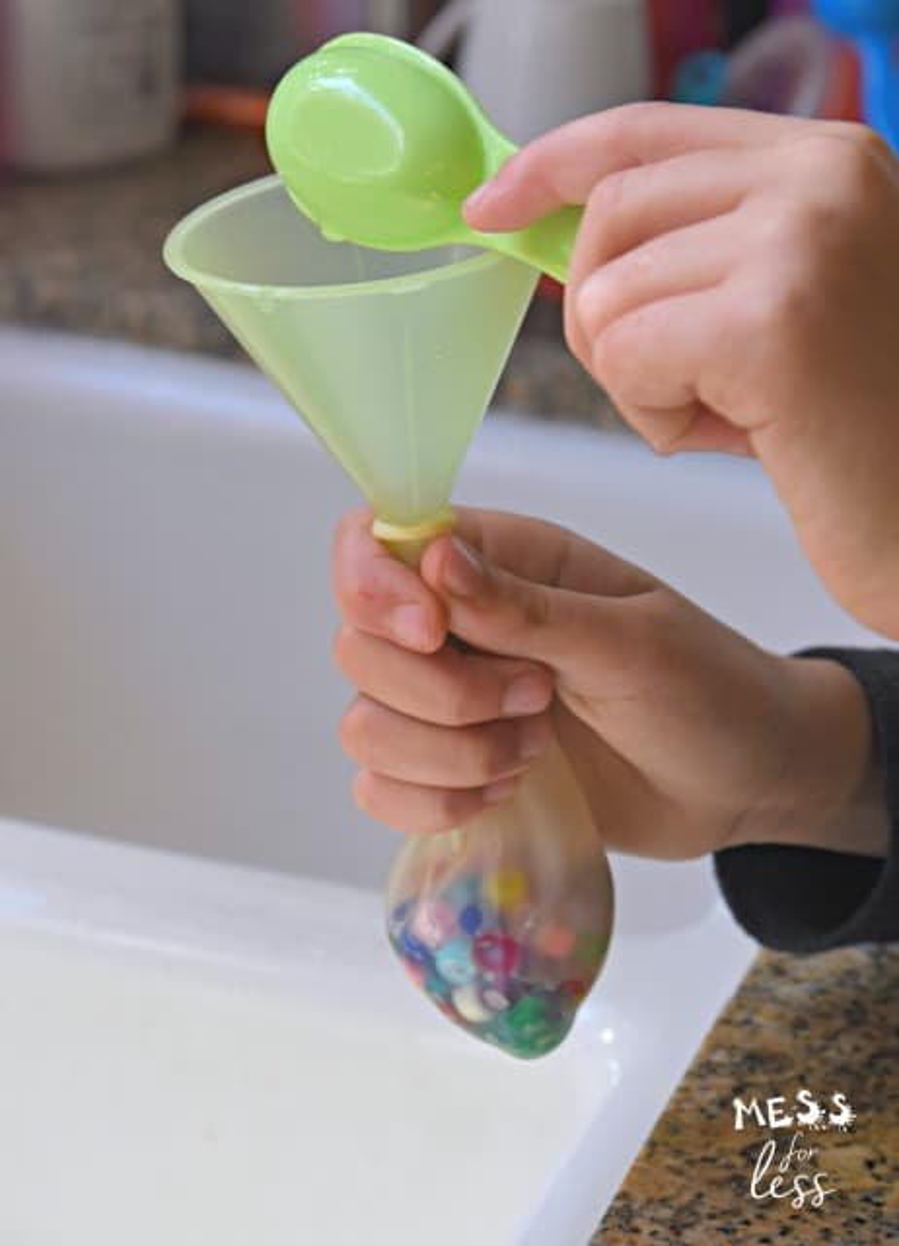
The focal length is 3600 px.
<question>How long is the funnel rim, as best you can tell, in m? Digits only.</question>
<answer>0.070</answer>
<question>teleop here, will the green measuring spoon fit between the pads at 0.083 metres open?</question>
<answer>Yes</answer>
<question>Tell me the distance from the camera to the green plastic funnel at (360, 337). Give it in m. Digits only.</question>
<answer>0.695</answer>
